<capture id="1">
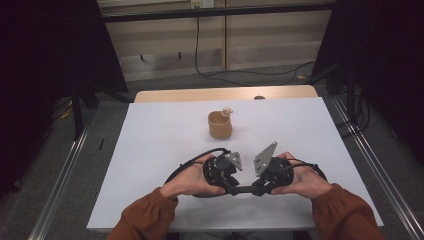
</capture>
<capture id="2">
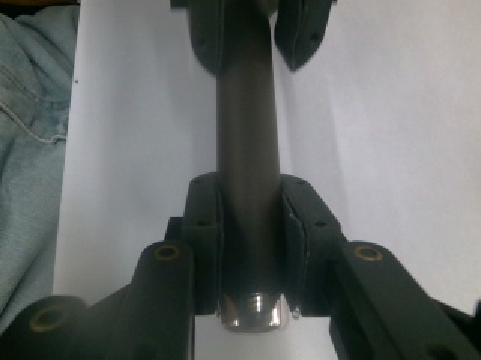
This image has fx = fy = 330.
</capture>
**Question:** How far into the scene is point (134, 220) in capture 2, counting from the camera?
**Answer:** ~6.0 inches

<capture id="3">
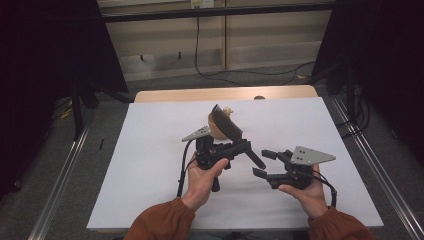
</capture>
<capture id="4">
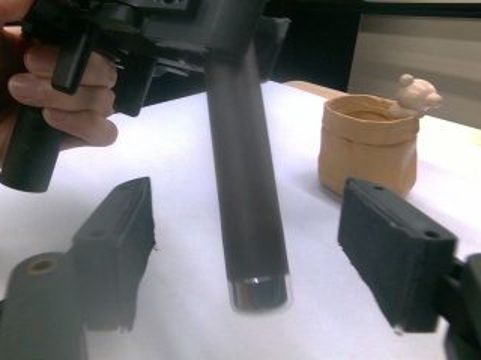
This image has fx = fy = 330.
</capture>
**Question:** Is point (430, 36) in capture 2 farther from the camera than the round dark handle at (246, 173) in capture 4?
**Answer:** yep

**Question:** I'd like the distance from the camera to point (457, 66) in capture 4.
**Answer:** ~52.0 inches

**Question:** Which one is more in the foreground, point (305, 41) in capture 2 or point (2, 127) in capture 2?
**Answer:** point (305, 41) in capture 2

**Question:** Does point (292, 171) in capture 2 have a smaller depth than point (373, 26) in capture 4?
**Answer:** yep

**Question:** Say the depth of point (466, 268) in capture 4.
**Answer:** ~2.5 inches

